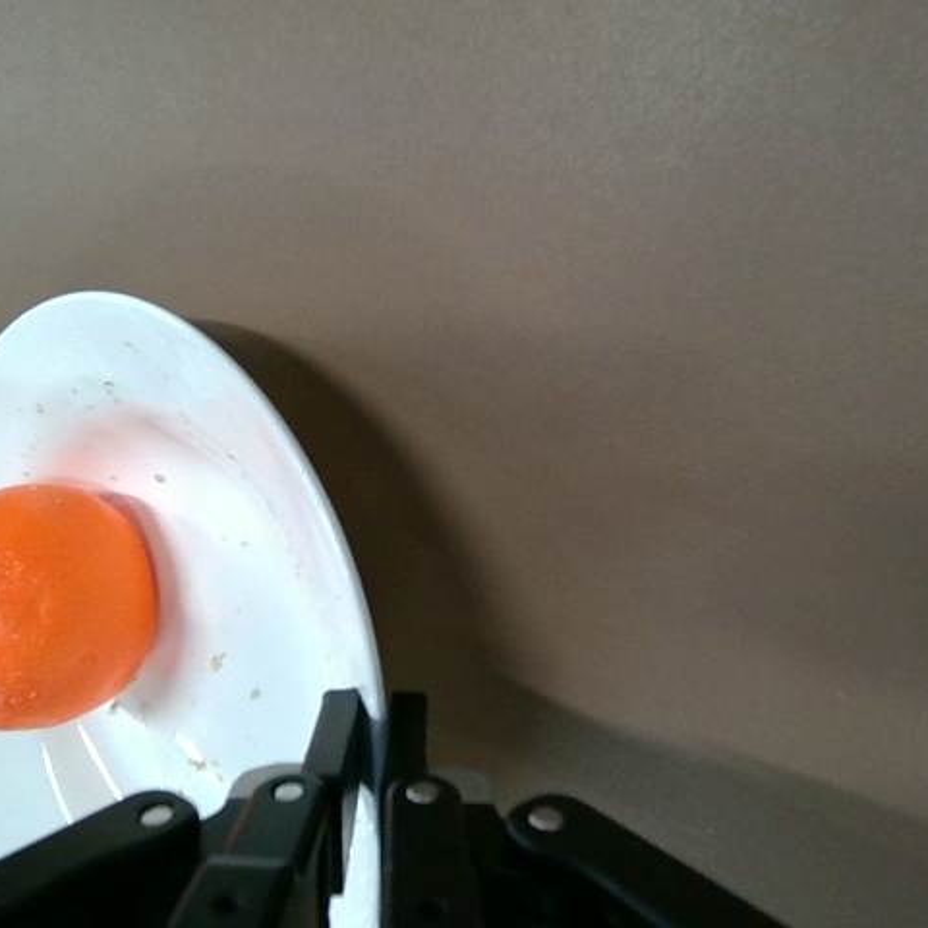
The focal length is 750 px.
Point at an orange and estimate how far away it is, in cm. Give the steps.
Location: (33, 598)
Edge pixels: (32, 484), (32, 727)
Size in pixels = 727 - 484 = 243 px
Physical size ≈ 6.5 cm
Depth = focal length * physical size / size in pixels = 750 * 6.5 / 243 = 20.1 cm
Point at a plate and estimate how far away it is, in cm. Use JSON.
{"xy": [99, 395], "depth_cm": 19.2}
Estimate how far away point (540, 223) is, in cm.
14.6
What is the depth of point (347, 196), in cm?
17.1
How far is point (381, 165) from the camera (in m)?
0.16
